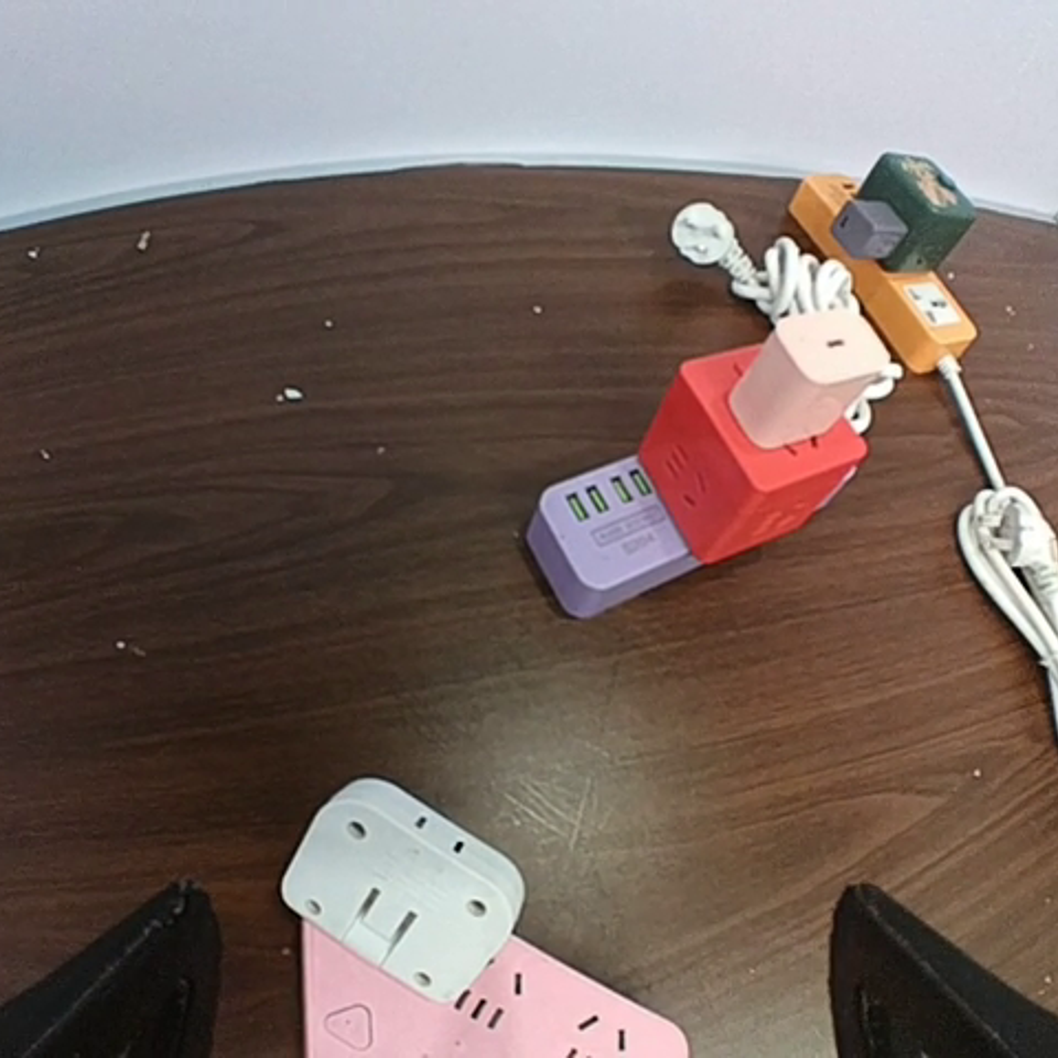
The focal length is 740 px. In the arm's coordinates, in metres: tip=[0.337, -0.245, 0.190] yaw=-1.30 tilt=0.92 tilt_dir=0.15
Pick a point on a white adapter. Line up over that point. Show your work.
White adapter: pixel (397, 882)
Going straight down, the gripper lands at: (463, 920)
Offset right in the image ≈ -0.019 m
Offset up in the image ≈ 0.010 m
Image right, in the arm's axes = (cos(yaw), sin(yaw)) = (cos(-1.30), sin(-1.30)) = (0.267, -0.964)
Image up, in the arm's axes = (-sin(yaw), cos(yaw)) = (0.964, 0.267)
Move = offset right × image right + offset up × image up = -0.019 × (0.267, -0.964) + 0.010 × (0.964, 0.267) = (0.005, 0.021) m
Goal = tip + move = (0.337, -0.245) + (0.005, 0.021) = (0.342, -0.224) m
Length of the move = √(0.005² + 0.021²) = 0.022 m
Lined up before moving (within 0.02 m)? 0.022 ≥ 0.02, so no
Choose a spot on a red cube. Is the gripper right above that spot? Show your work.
Red cube: pixel (735, 494)
Going straight down, the gripper lands at: (463, 920)
Offset right in the image ≈ 0.091 m
Offset up in the image ≈ 0.141 m
Image right, in the arm's axes = (cos(yaw), sin(yaw)) = (cos(-1.30), sin(-1.30)) = (0.267, -0.964)
Image up, in the arm's axes = (-sin(yaw), cos(yaw)) = (0.964, 0.267)
Move = offset right × image right + offset up × image up = 0.091 × (0.267, -0.964) + 0.141 × (0.964, 0.267) = (0.160, -0.050) m
Goal = tip + move = (0.337, -0.245) + (0.160, -0.050) = (0.497, -0.295) m
Length of the move = √(0.160² + (-0.050)²) = 0.168 m
Lined up (within 0.02 m)? 0.168 ≥ 0.02, so no
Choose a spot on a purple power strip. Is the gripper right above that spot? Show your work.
Purple power strip: pixel (602, 538)
Going straight down, the gripper lands at: (463, 920)
Offset right in the image ≈ 0.054 m
Offset up in the image ≈ 0.146 m
Image right, in the arm's axes = (cos(yaw), sin(yaw)) = (cos(-1.30), sin(-1.30)) = (0.267, -0.964)
Image up, in the arm's axes = (-sin(yaw), cos(yaw)) = (0.964, 0.267)
Move = offset right × image right + offset up × image up = 0.054 × (0.267, -0.964) + 0.146 × (0.964, 0.267) = (0.155, -0.013) m
Goal = tip + move = (0.337, -0.245) + (0.155, -0.013) = (0.492, -0.258) m
Length of the move = √(0.155² + (-0.013)²) = 0.156 m
Lined up (within 0.02 m)? 0.156 ≥ 0.02, so no
